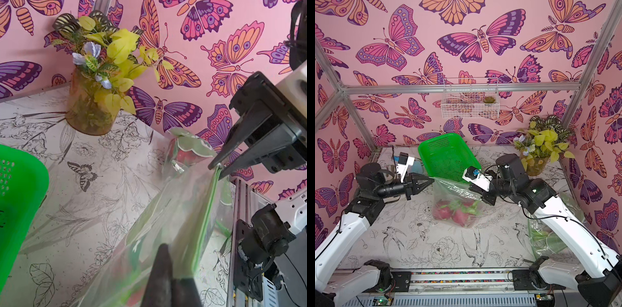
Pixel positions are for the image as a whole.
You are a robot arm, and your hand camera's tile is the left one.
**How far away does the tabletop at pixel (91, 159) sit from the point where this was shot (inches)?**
roughly 23.4 inches

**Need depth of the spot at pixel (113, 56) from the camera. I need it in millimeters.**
roughly 548 millimeters

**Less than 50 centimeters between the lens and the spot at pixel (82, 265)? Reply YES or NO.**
YES

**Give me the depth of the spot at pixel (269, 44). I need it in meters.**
roughly 0.601 meters

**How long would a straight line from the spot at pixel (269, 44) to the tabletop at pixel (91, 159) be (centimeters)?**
roughly 60.6 centimeters

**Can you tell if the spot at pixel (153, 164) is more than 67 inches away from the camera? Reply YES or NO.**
NO

